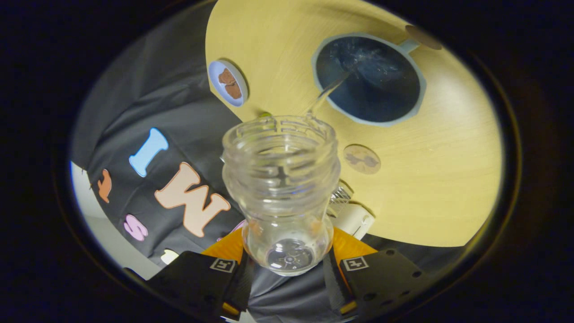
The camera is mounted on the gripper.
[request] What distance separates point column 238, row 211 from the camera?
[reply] 66.4 cm
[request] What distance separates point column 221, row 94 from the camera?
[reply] 42.3 cm
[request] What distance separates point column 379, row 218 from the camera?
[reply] 46.7 cm
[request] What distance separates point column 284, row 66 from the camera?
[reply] 21.2 cm
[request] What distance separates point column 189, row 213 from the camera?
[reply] 56.9 cm
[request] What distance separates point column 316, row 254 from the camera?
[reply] 8.4 cm
